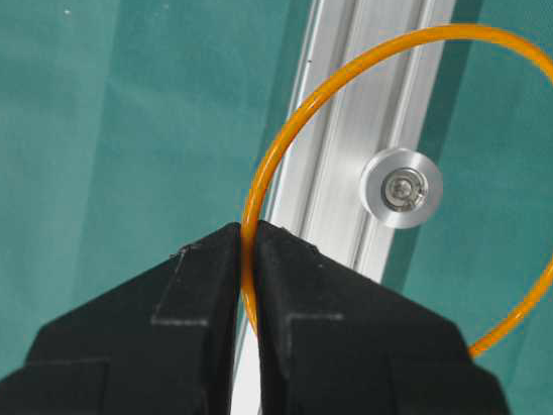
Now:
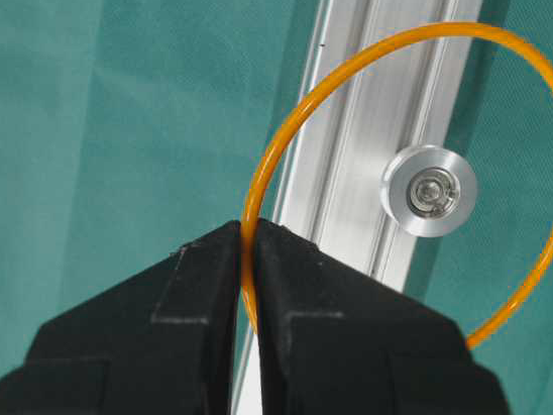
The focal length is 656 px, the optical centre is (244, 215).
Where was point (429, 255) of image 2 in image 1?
[407, 247]
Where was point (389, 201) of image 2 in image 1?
[366, 197]
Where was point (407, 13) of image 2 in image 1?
[383, 34]
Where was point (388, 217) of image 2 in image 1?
[367, 212]
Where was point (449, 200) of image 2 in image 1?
[419, 196]
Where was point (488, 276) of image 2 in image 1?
[460, 268]
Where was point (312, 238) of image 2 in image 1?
[301, 235]
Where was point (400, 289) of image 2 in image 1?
[380, 278]
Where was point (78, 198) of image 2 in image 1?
[91, 196]
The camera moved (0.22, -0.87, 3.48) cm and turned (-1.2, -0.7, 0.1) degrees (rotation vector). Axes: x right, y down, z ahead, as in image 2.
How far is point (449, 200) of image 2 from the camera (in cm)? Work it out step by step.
Match in image 1: (419, 196)
Lens distortion: small
With the camera's turn undone = (419, 196) rotated by (1.2, 0.7, -0.1) degrees = (428, 182)
Parallax in x = 428 - 449 = -21 px
Pixels from centre = 428 - 244 = 184 px
Depth = (focal length · move right - pixels from centre · move ahead) / parallax = (656 · 0.22 - 184 · 3.48) / (-21) = (144.32 - 640.32) / (-21) = -496 / (-21) = 23.6 cm
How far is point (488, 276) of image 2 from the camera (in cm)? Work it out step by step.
Match in image 1: (460, 268)
Lens distortion: small
With the camera's turn undone = (460, 268) rotated by (1.2, 0.7, -0.1) degrees = (469, 254)
Parallax in y = 254 - 276 = -22 px
Pixels from centre = 254 - 215 = 39 px
Depth = (focal length · move down - pixels from centre · move ahead) / parallax = (656 · (-0.87) - 39 · 3.48) / (-22) = (-570.72 - 135.72) / (-22) = -706.44 / (-22) = 32.1 cm
